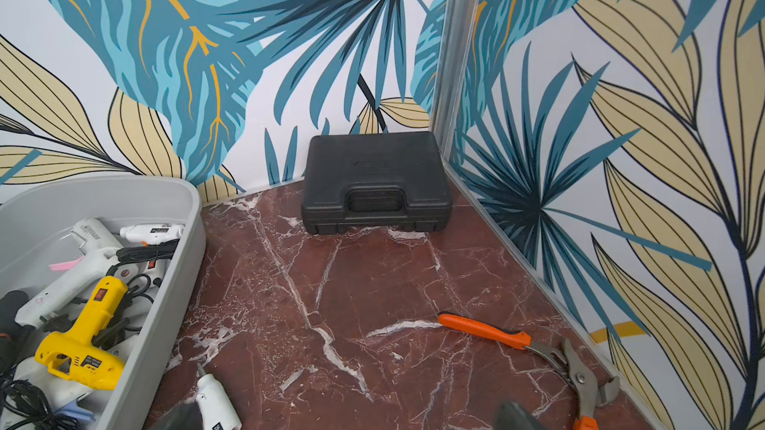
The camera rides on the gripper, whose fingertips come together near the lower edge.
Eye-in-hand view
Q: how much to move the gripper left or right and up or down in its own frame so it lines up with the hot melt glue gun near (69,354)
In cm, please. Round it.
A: Left 32 cm / down 18 cm.
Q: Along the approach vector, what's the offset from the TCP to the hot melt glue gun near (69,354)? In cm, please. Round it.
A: About 20 cm.
